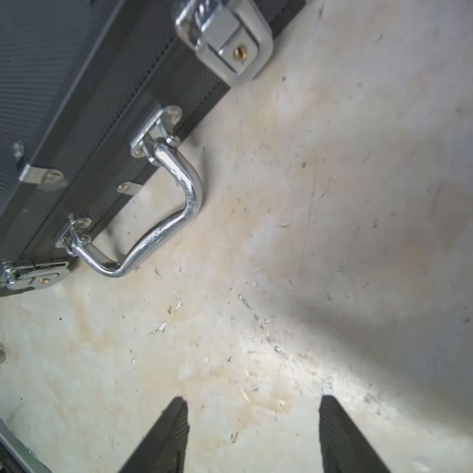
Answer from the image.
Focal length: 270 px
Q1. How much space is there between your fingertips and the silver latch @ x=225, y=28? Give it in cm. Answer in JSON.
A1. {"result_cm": 12.3}

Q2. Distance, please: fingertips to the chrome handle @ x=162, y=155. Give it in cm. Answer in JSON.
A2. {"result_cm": 10.9}

